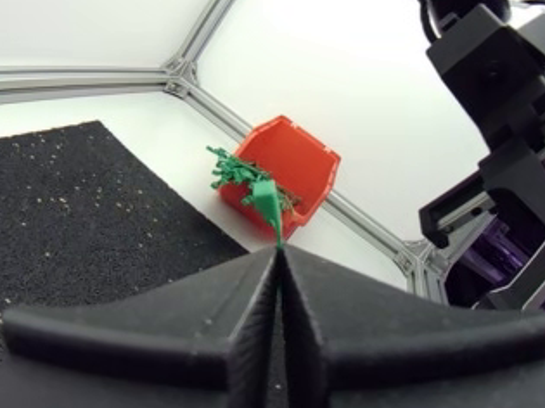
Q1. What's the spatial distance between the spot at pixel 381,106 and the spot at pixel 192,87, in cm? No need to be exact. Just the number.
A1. 42

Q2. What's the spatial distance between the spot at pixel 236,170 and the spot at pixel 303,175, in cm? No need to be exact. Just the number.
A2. 27

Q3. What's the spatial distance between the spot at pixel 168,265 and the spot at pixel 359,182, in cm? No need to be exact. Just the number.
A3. 54

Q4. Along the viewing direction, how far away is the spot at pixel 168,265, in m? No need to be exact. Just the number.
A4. 0.41

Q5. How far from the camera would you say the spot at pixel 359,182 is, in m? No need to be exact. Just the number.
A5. 0.84

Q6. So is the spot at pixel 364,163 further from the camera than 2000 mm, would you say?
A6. Nope

